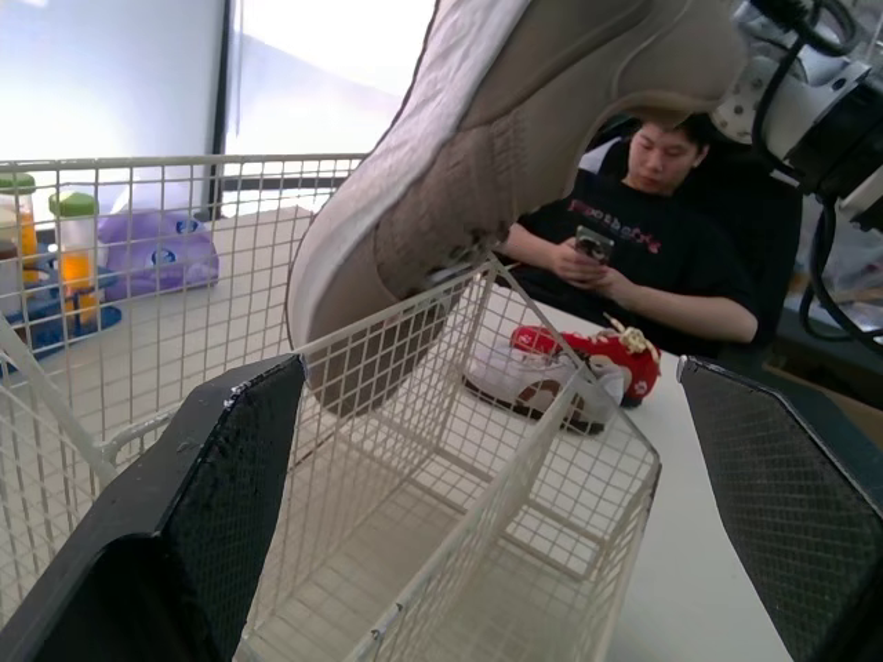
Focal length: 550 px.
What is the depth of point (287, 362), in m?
0.094
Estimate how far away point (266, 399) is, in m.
0.082
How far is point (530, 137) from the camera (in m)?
0.216
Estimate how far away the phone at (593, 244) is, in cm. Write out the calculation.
Real span: about 7.2 cm
Edges: (576, 236), (611, 253)
Span in pixels = sqrt((611 - 576)^2 + (253 - 236)^2) = 39 px
Distance = focal length * real span / span in pixels = 550 * 7.2 / 39 = 101.5 cm
